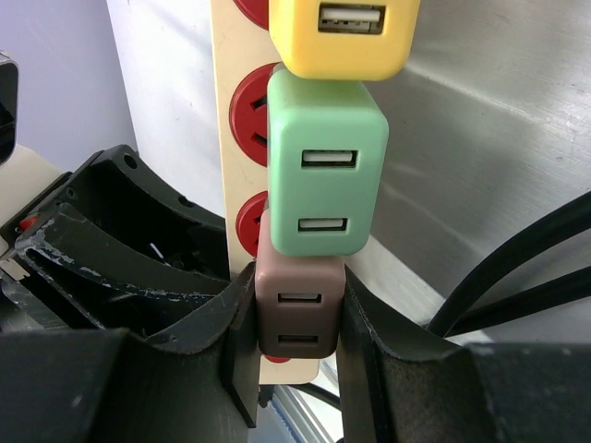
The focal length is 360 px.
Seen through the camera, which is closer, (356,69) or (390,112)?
(356,69)

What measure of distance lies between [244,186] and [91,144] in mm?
450

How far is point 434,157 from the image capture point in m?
0.124

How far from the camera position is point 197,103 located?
0.900ft

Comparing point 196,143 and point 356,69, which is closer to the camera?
point 356,69

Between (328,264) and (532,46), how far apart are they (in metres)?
0.077

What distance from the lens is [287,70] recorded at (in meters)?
0.098

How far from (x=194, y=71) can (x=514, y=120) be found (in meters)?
0.224

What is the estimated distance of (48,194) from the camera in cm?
15.5

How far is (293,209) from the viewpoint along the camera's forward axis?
0.092 meters

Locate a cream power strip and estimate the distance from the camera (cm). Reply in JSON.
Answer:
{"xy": [226, 138], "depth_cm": 12.7}

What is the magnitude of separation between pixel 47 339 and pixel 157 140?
0.403m

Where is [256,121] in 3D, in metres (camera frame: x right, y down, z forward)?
(-0.016, -0.036, 0.122)

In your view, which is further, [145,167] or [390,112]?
[145,167]

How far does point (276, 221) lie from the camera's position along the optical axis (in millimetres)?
96

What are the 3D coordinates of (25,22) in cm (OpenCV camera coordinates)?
(-28.9, -21.3, 37.5)

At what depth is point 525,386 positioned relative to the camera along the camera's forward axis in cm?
3.1

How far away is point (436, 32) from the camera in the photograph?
0.355 ft
